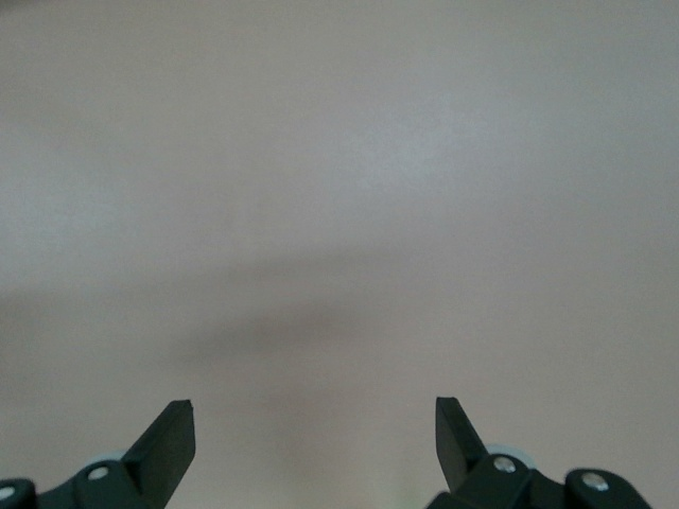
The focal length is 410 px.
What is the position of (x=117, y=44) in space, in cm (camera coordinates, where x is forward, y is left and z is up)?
(59.3, 32.8, 31.0)

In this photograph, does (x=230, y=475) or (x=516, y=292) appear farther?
(x=230, y=475)

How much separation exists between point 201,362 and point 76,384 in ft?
0.715

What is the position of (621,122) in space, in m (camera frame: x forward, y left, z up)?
(0.576, -0.396, 0.190)

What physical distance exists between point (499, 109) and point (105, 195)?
0.601m

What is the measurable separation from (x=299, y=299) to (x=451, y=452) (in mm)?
520

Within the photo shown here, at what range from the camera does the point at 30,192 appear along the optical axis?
63.2 centimetres

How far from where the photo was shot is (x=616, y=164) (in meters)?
0.585

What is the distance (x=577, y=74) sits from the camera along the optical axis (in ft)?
1.869

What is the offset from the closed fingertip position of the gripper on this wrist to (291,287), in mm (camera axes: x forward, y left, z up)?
(472, 68, 11)

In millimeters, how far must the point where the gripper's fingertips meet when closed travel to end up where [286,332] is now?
493

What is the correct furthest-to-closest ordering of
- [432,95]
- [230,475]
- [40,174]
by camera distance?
[230,475]
[40,174]
[432,95]

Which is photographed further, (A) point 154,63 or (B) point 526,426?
(B) point 526,426

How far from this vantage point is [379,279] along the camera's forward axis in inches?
24.71

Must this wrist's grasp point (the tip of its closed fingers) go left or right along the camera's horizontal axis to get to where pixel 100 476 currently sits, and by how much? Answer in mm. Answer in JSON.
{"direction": "left", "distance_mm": 50}

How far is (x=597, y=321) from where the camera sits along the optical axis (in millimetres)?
621

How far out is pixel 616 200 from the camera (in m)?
0.593

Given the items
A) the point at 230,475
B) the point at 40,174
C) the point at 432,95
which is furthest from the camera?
the point at 230,475

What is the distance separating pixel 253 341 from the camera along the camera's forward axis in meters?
0.652

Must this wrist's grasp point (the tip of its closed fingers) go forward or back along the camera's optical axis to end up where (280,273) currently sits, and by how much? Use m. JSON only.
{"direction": "forward", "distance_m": 0.470}

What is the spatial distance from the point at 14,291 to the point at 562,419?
0.904 meters

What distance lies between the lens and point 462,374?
0.643 meters

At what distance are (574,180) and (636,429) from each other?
409 mm

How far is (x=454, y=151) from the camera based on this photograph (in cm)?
59.4

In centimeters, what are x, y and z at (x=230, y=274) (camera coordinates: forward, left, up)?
(63.7, 17.3, -2.8)

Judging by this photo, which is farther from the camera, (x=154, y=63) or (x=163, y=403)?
(x=163, y=403)

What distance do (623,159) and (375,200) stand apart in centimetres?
36.0
